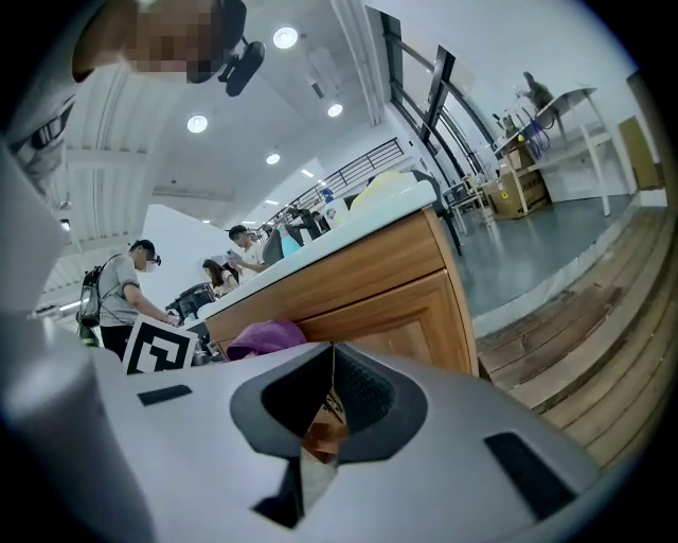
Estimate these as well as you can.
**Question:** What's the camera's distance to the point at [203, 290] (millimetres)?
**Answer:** 2124 mm

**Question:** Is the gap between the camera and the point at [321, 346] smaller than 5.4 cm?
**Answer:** No

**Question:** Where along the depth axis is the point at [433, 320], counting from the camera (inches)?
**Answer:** 7.1 in

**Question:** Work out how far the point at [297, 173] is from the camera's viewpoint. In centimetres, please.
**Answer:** 572.8 cm

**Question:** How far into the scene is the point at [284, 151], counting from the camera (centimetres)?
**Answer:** 467.5 cm

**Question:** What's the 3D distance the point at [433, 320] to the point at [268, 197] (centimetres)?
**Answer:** 686.3 cm

